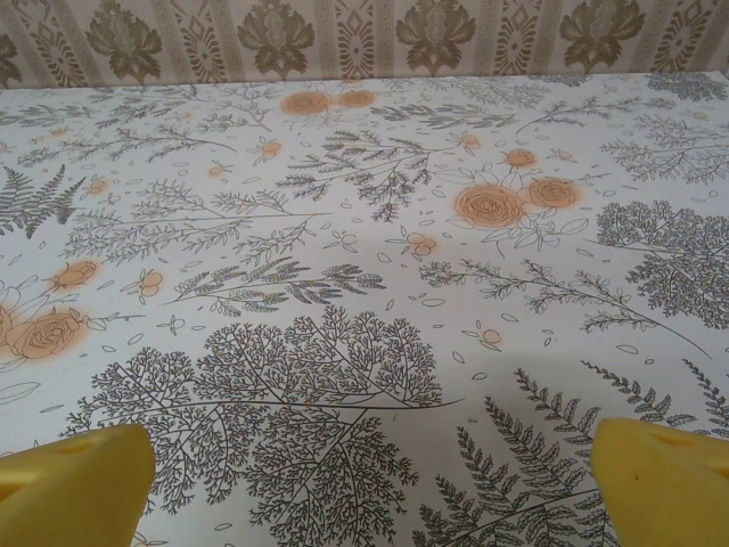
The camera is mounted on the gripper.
- How far from the camera would you say the spot at [306, 264] is? Answer in a sentence.
- The depth is 9.4 inches.
- Give the depth of the spot at [584, 498] relative to the camera. Tell me briefly.
- Roughly 6.1 inches from the viewpoint.
- How far into the scene is the spot at [93, 394], counting from the camera? Tell me briefly.
- Roughly 7.5 inches from the viewpoint.
- Could you estimate how far the spot at [619, 108] is from the camera? Tell me briefly.
- Maybe 13.1 inches.
- Which is closer to where the photo was taken from, the spot at [574, 527] or the spot at [231, 390]? Tell me briefly.
- Should be the spot at [574, 527].
- Guess how far the spot at [572, 172] is from the lens. Tell me briefly.
- Estimated at 11.1 inches.
